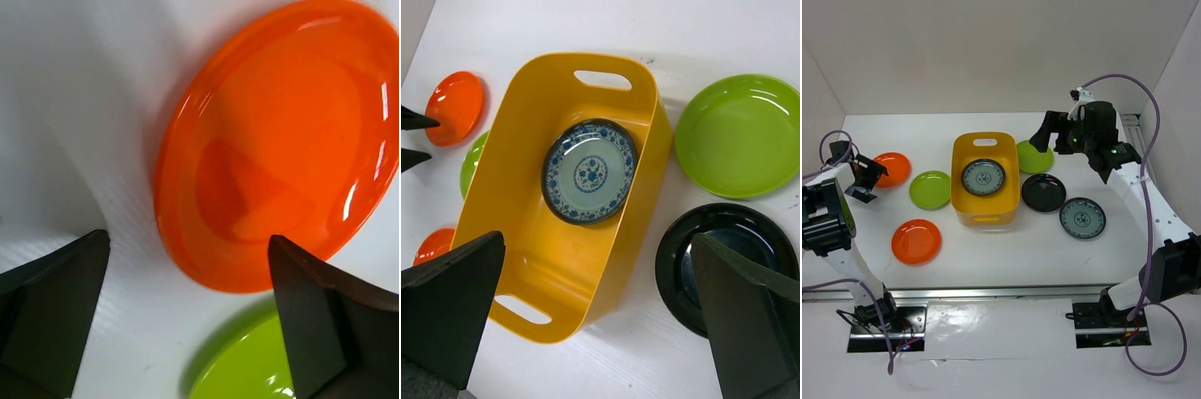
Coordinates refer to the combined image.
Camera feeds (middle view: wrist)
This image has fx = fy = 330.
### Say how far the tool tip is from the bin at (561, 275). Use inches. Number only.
12.9

